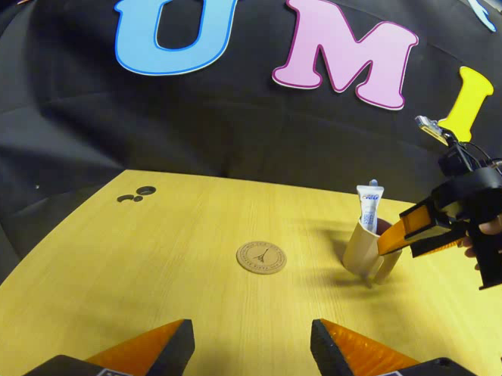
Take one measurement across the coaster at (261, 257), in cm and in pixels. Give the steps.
True size ≈ 9.0 cm
Edges: (236, 257), (285, 257)
Size in pixels = 285 − 236 = 49 px
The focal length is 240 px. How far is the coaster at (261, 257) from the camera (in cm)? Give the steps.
Depth = focal length × true size ÷ size in pixels = 240 × 9.0 ÷ 49 = 44.1 cm
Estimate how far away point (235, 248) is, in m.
0.445
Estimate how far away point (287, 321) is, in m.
0.313
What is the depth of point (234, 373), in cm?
23.3
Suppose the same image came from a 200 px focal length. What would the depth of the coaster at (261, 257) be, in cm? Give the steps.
Depth = focal length × true size ÷ size in pixels = 200 × 9.0 ÷ 49 = 36.7 cm
